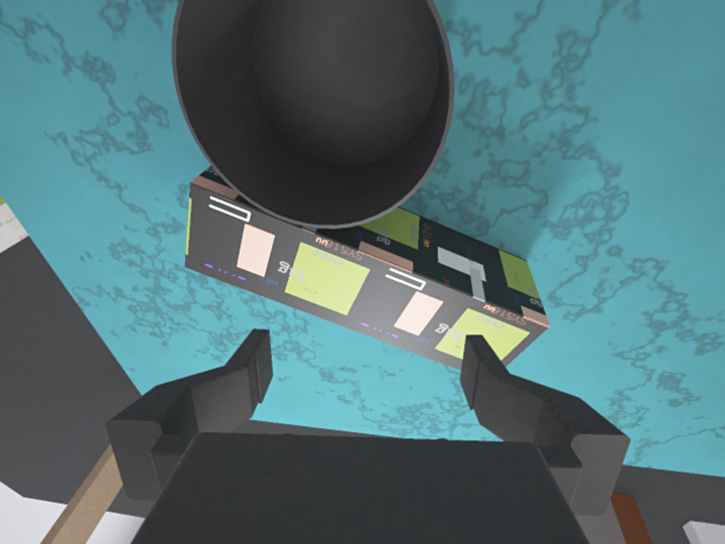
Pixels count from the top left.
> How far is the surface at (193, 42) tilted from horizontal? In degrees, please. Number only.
88
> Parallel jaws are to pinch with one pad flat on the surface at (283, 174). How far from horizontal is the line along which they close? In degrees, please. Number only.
2
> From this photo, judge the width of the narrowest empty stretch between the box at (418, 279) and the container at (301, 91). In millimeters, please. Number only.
5
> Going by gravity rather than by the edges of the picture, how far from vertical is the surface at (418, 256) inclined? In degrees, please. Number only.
0
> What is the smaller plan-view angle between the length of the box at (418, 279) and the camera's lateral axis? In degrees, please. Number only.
21
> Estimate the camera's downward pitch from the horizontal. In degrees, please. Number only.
51
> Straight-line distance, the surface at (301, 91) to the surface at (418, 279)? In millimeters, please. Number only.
120
